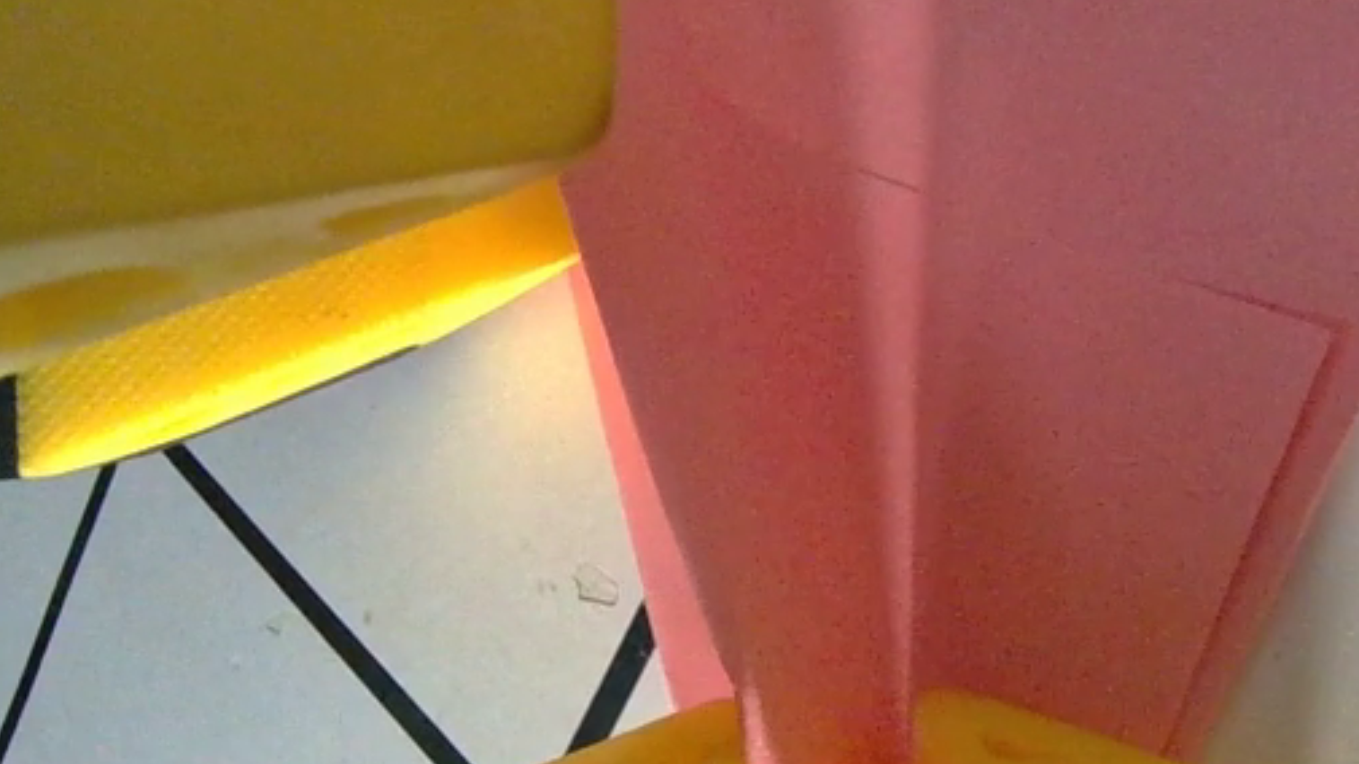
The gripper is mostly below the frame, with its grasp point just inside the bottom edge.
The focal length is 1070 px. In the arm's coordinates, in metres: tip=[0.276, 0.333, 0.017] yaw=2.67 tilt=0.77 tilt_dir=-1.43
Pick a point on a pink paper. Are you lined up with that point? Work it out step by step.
Pink paper: pixel (1075, 39)
Where the gripper would land if lowered straight down: (842, 748)
Offset right in the picture ≈ 0.024 m
Offset up in the picture ≈ 0.061 m
Picture right, in the arm's axes = (cos(yaw), sin(yaw)) = (cos(2.67), sin(2.67)) = (-0.891, 0.454)
Picture up, in the arm's axes = (-sin(yaw), cos(yaw)) = (-0.454, -0.891)
Move = offset right · picture right + offset up · picture up = 0.024 · (-0.891, 0.454) + 0.061 · (-0.454, -0.891) = (-0.049, -0.043) m
New position = tip + move = (0.276, 0.333) + (-0.049, -0.043) = (0.227, 0.290) m
Distance to move = √((-0.049)² + (-0.043)²) = 0.065 m
Lined up (within 0.02 m)? 0.065 ≥ 0.02, so no
